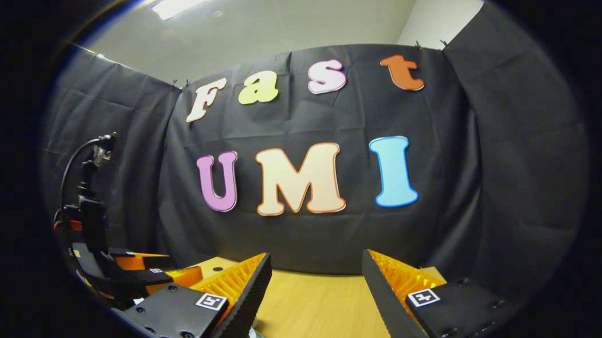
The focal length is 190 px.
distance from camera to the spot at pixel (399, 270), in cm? Roughly 9.3 centimeters.
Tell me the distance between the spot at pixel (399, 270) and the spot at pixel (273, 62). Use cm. Roughly 114.5 centimeters.
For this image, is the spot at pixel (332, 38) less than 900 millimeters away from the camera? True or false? False.
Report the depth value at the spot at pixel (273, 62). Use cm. Roughly 89.9 centimeters.
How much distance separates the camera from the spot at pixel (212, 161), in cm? Roughly 83.6 centimeters.
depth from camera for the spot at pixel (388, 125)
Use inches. Roughly 26.4 inches.
